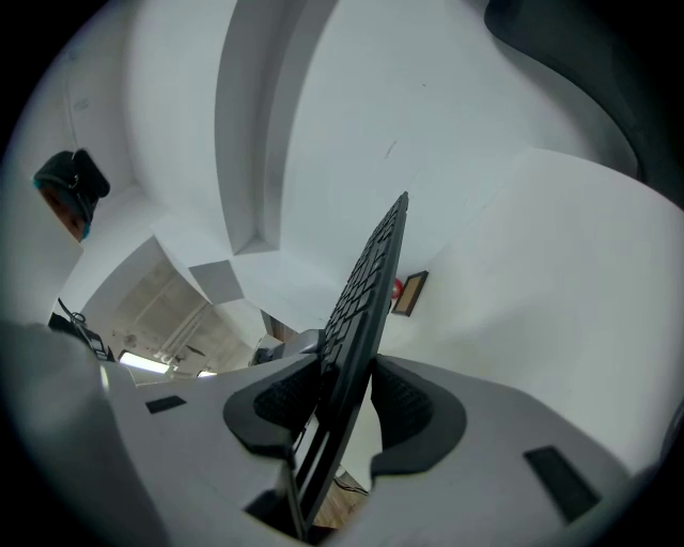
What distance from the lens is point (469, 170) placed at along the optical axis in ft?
0.94

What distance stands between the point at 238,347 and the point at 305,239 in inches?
141.93

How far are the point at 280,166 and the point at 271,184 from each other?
8.3 cm

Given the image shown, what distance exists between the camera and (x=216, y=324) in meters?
2.70

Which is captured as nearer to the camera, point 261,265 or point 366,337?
point 366,337

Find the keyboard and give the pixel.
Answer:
(370, 283)

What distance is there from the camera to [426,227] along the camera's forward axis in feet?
1.42

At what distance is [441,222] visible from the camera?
40.7 cm

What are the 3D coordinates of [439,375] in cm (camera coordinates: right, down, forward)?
(4.6, 5.0, 6.4)

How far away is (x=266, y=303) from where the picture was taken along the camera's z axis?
0.81 m

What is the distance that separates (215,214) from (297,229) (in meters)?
0.44

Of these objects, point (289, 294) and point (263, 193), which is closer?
point (263, 193)

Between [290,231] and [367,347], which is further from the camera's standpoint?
[290,231]

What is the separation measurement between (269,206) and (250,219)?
0.529 feet

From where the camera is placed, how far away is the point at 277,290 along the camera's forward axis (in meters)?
0.75

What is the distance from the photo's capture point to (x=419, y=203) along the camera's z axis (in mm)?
396

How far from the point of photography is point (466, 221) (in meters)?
0.38

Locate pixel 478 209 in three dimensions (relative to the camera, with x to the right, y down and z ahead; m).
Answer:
(0.356, -0.167, 0.338)
